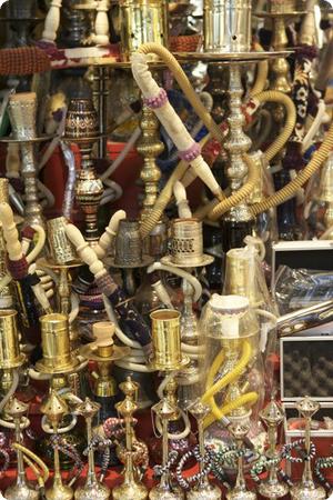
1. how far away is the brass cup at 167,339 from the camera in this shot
2.27 metres
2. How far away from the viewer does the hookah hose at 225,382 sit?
2.30 metres
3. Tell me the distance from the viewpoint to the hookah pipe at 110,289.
2.38 metres
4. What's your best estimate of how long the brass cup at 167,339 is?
0.11 metres
